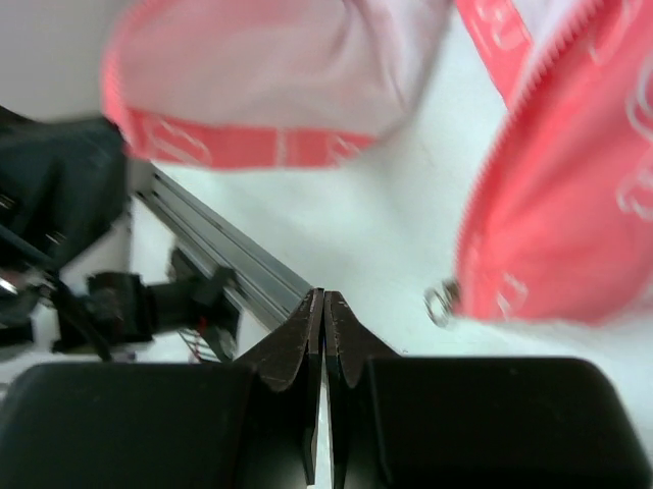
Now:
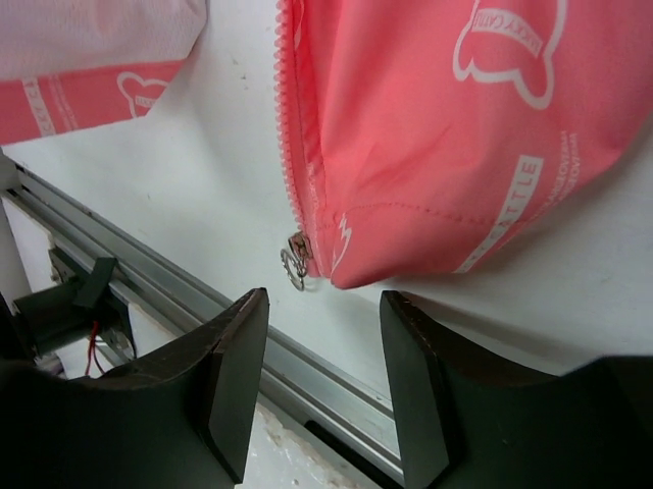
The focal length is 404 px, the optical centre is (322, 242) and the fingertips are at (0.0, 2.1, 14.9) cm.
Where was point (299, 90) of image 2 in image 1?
[490, 184]
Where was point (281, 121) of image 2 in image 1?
[470, 200]
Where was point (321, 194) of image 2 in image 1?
[482, 257]
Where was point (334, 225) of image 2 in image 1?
[490, 280]
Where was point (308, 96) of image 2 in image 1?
[495, 189]
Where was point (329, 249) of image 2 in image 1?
[480, 296]
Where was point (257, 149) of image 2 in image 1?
[428, 213]
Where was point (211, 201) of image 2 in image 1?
[369, 241]
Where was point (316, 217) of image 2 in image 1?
[473, 272]
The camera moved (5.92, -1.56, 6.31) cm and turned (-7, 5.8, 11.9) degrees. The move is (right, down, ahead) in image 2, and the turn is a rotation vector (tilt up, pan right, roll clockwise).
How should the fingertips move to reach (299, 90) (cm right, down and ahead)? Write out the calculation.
Same point in image 1: (490, 184)
Lens distortion: small
With the camera's turn undone = (490, 184) rotated by (7, -5.8, -11.9) degrees = (428, 106)
Disparity in x = 428 - 299 = 129 px
Pixels from centre = 428 - 322 = 106 px
Depth = (focal length * move right - pixels from centre * move ahead) / disparity = (404 * 5.92 - 106 * 6.31) / 129 = (2391.68 - 668.86) / 129 = 1722.82 / 129 = 13.4 cm
Right of the camera = (x - centre x) * depth / focal length = (299 - 322) * 13.4 / 404 = -0.8 cm
Down from the camera = (y - centre y) * depth / focal length = (90 - 242) * 13.4 / 404 = -5.0 cm
From the fingertips = (right, down, depth) - fingertips = (-0.8, -5.0, 13.4) - (0.0, 2.1, 14.9) = (-0.8, -7.1, -1.5) cm
Between the fingers? no
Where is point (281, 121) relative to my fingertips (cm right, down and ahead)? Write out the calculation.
Same point in image 1: (470, 200)
Lens distortion: small
With the camera's turn undone = (470, 200) rotated by (7, -5.8, -11.9) degrees = (412, 126)
Disparity in x = 412 - 281 = 131 px
Pixels from centre = 412 - 322 = 90 px
Depth = (focal length * move right - pixels from centre * move ahead) / disparity = (404 * 5.92 - 90 * 6.31) / 131 = (2391.68 - 567.9) / 131 = 1823.78 / 131 = 13.9 cm
Right of the camera = (x - centre x) * depth / focal length = (281 - 322) * 13.9 / 404 = -1.4 cm
Down from the camera = (y - centre y) * depth / focal length = (121 - 242) * 13.9 / 404 = -4.2 cm
From the fingertips = (right, down, depth) - fingertips = (-1.4, -4.2, 13.9) - (0.0, 2.1, 14.9) = (-1.4, -6.3, -1.0) cm
Between the fingers? no
